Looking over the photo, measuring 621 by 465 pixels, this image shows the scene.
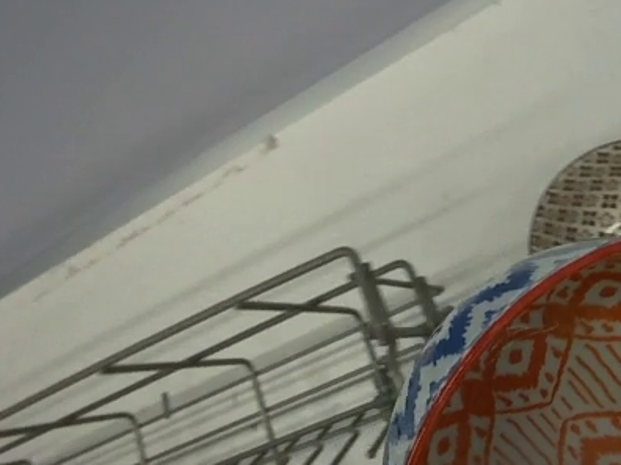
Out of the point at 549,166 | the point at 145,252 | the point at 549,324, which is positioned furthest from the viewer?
the point at 145,252

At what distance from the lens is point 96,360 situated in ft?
1.708

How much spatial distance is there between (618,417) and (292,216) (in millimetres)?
297

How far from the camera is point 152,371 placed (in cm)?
48.8

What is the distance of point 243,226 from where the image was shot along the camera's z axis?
45.3 cm

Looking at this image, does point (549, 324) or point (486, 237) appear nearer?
point (549, 324)

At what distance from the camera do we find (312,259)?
1.368 feet

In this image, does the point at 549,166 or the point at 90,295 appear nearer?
the point at 549,166

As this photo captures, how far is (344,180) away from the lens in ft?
1.356

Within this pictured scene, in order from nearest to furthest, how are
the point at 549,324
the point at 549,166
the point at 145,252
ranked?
the point at 549,324, the point at 549,166, the point at 145,252

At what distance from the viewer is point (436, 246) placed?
0.379m

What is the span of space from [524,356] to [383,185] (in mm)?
250

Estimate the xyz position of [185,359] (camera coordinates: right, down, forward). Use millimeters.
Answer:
(-90, 93, 477)

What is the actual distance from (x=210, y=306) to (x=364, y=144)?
16.4cm

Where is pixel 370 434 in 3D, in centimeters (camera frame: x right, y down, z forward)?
(3.9, 12.9, 40.1)

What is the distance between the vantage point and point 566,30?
344mm

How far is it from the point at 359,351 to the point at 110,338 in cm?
21.7

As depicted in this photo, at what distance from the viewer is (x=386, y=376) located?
0.396 meters

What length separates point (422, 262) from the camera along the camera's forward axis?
38.3cm

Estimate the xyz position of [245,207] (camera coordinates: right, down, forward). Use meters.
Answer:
(-0.045, -0.018, 0.453)

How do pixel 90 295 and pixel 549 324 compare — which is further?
pixel 90 295

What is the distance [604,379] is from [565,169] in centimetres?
18.5

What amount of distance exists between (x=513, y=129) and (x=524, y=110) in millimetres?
13
